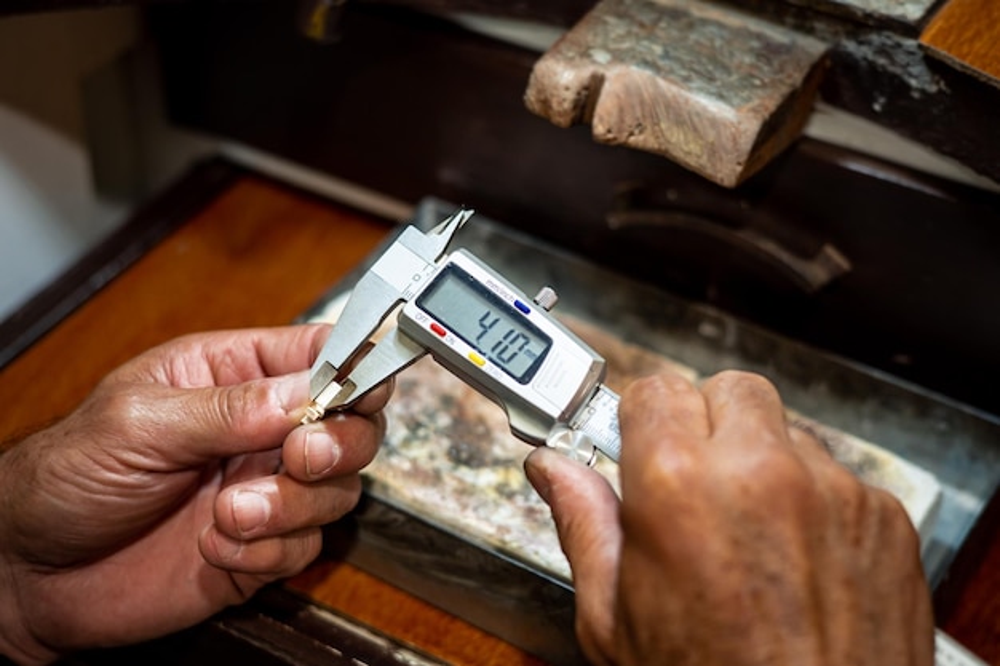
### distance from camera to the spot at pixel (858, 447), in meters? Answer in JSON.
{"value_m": 0.649}

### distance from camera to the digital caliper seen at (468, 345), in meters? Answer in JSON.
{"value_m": 0.521}

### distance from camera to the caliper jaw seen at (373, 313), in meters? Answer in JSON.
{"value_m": 0.529}

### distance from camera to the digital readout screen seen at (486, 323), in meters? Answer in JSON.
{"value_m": 0.523}

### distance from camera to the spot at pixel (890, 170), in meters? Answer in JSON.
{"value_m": 0.657}

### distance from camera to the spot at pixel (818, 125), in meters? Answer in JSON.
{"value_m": 0.670}

